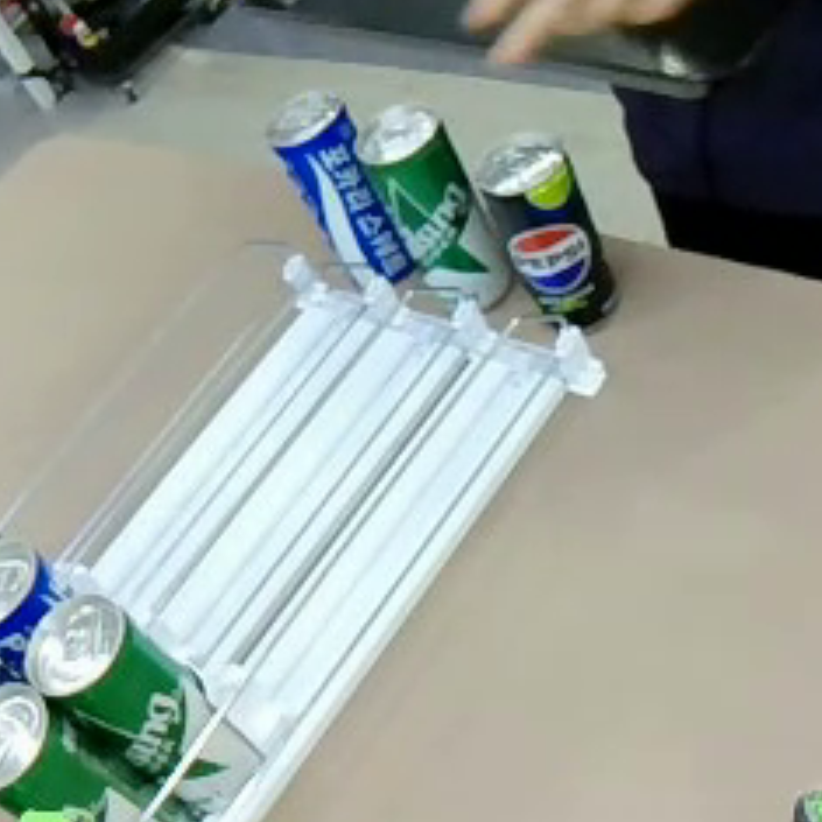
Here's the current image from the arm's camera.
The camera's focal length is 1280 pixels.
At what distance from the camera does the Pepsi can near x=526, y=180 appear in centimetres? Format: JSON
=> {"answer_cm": 66.1}
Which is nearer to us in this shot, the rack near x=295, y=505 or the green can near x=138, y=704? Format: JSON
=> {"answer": "green can"}
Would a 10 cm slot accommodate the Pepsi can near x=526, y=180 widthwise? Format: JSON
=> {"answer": true}
